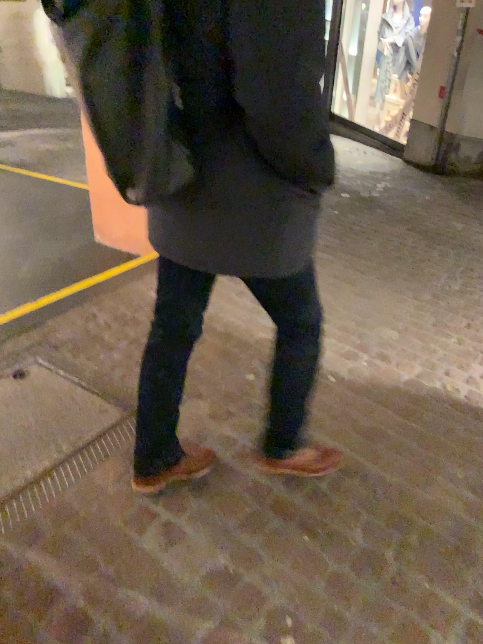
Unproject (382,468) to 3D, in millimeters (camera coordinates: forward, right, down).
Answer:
(1830, 487, 525)

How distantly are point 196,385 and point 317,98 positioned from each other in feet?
4.75

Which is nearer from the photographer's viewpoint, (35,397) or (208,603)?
(208,603)

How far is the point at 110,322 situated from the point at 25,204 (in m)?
2.35

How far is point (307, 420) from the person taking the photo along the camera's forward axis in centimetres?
202

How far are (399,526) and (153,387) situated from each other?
0.85m

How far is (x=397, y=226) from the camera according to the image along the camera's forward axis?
426 centimetres

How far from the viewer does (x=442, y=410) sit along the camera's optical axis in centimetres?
215

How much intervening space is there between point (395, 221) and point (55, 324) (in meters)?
2.95

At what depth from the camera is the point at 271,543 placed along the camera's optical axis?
1.52 m

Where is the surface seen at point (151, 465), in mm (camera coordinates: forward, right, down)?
(1603, -269, 452)

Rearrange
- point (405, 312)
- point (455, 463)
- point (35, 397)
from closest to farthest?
point (455, 463), point (35, 397), point (405, 312)

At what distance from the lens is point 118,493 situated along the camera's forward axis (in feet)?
5.37

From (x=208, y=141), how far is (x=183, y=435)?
3.73ft

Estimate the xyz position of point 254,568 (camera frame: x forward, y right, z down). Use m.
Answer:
(1.44, 0.04, 0.68)

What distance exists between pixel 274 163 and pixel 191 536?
3.49 feet

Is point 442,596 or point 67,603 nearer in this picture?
point 67,603

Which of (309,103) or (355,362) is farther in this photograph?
(355,362)

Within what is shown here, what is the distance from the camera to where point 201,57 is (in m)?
0.98

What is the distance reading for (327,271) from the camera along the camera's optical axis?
333cm

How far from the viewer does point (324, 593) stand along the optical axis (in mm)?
1390

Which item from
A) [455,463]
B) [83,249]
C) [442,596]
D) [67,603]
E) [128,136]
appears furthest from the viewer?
[83,249]

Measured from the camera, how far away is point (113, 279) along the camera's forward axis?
2.92m
